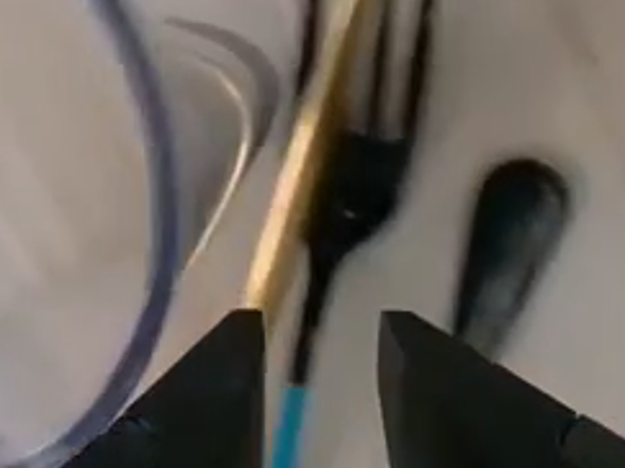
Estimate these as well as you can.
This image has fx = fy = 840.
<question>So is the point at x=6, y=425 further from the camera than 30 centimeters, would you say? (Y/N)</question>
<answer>N.</answer>
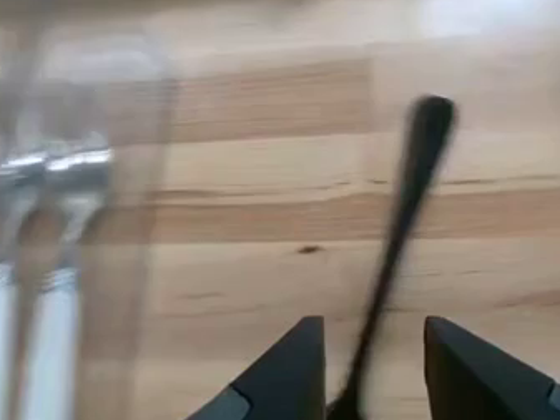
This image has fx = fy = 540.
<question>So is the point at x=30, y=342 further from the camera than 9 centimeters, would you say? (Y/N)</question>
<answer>Y.</answer>
